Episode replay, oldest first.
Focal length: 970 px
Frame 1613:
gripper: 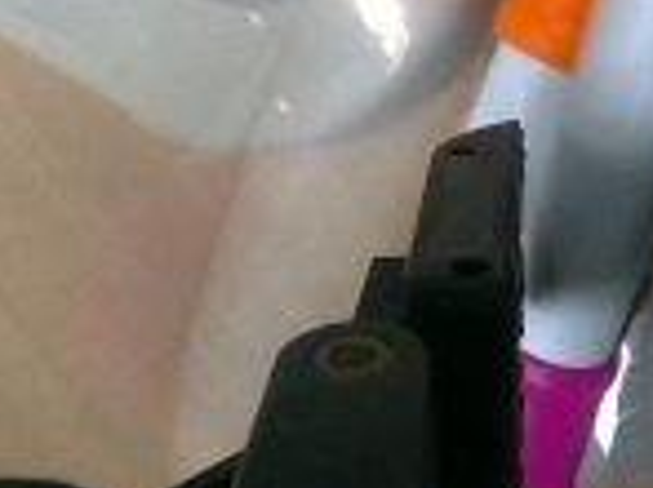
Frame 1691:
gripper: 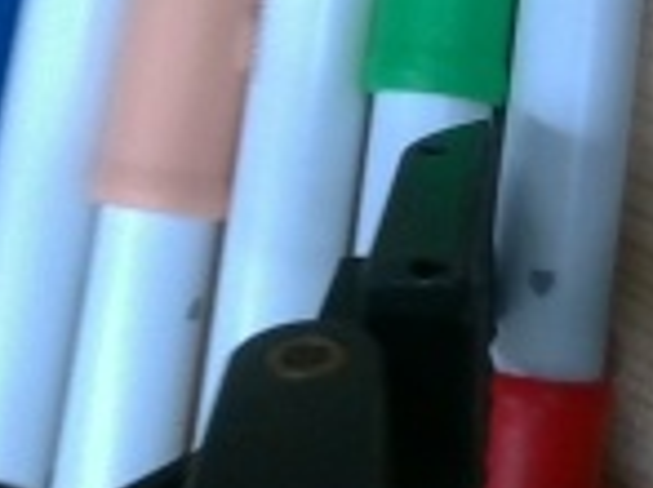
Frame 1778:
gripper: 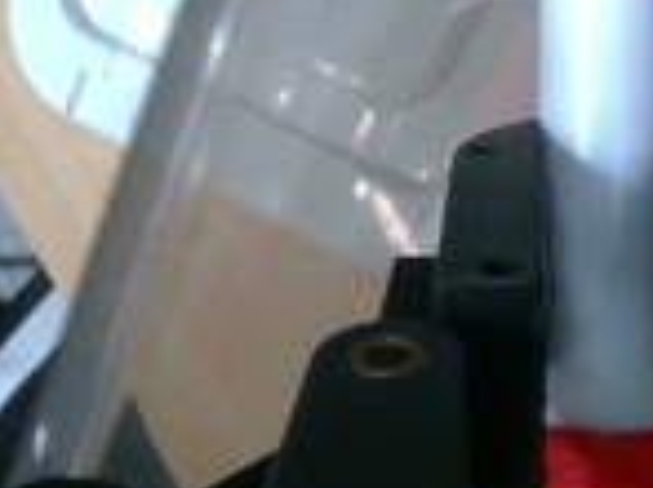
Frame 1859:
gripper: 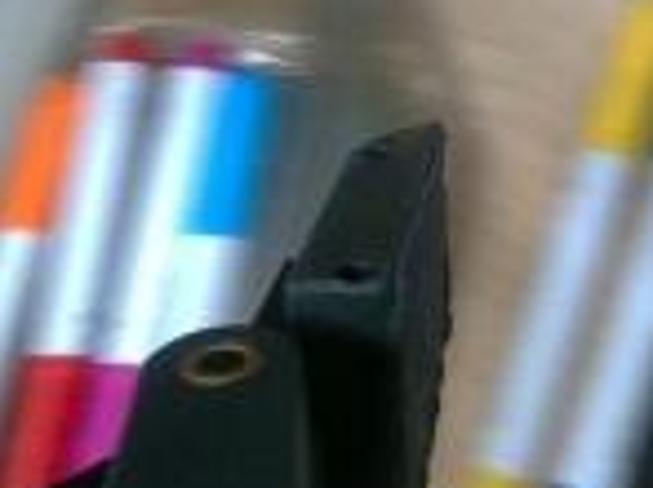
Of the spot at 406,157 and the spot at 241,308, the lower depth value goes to the spot at 406,157.
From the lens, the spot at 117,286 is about 27 cm away.
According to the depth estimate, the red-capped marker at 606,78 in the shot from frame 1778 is 9 cm from the camera.
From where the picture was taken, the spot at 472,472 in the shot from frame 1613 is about 8 cm away.
